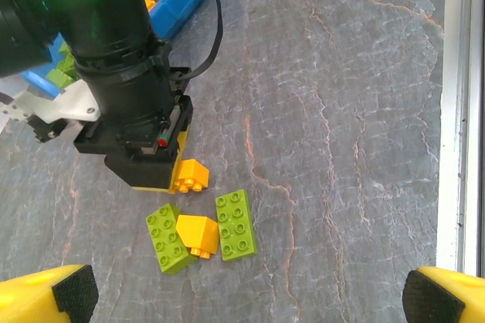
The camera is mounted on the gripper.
Q1. How far must the arm move sideways so the gripper is aligned with the orange lego at (198, 234)? Answer in centimeters. Tell me briefly.
A1. 4.6 cm left or so.

Q2. gripper pushed 8 cm where it points... still short of the lime green lego at (232, 209)? Answer yes or no.
A2. yes

Q3. In order to align with the lime green lego at (232, 209), should the arm translate left or right? Tell me briefly.
A3. Left, as far as I can tell.

Q4. if the hand moves 9 cm straight ahead, does it still fall short of the orange lego at (198, 234)
Answer yes or no.
A4. yes

